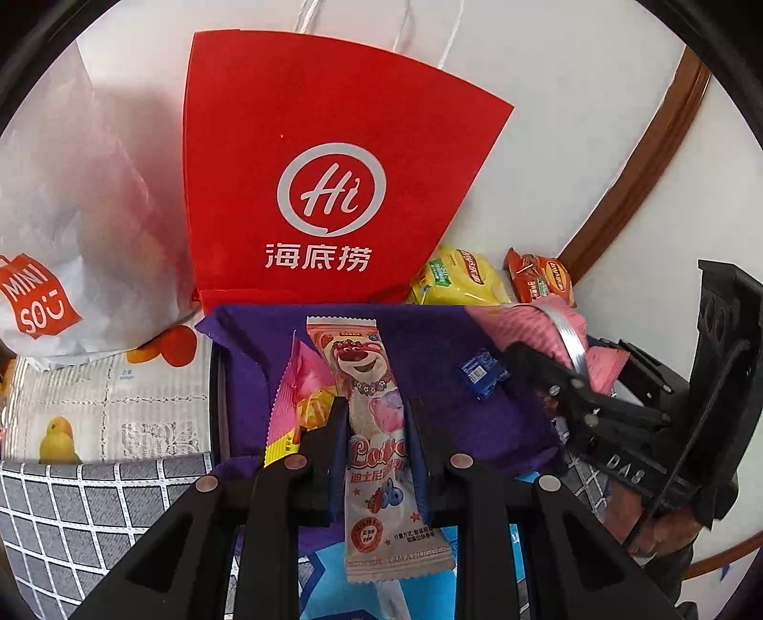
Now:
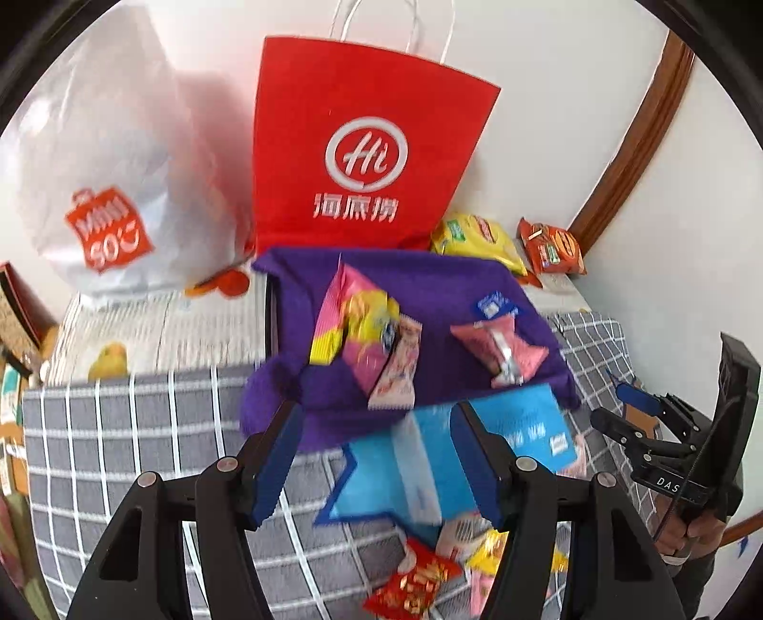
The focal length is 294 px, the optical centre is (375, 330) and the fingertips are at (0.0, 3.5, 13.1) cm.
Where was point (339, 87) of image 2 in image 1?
[295, 103]
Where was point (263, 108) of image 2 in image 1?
[192, 136]
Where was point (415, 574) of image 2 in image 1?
out of view
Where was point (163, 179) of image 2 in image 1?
[75, 242]
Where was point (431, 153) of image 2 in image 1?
[417, 188]
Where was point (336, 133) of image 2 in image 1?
[292, 165]
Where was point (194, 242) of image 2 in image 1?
[126, 306]
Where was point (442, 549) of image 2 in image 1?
out of view
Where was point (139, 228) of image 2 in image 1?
[61, 296]
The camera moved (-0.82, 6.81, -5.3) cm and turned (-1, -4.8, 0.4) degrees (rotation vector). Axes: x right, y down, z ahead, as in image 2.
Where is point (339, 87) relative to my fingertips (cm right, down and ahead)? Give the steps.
In image 1: (295, 103)
Lens distortion: too large to triangulate
Depth ≈ 18.9 cm
Right of the camera ≈ -3.2 cm
Down from the camera ≈ -21.1 cm
Offset = (right, down, depth) - fingertips = (-3.2, -21.1, 18.9) - (0.0, 3.5, 13.1) = (-3.2, -24.6, 5.8) cm
Would the fingertips close on that exact spot? no
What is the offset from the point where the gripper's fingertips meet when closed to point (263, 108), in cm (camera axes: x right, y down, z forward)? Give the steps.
In image 1: (192, 136)
Lens distortion: too large to triangulate
Depth ≈ 18.7 cm
Right of the camera ≈ -9.7 cm
Down from the camera ≈ -19.3 cm
Offset = (right, down, depth) - fingertips = (-9.7, -19.3, 18.7) - (0.0, 3.5, 13.1) = (-9.7, -22.8, 5.6) cm
Would the fingertips close on that exact spot? no
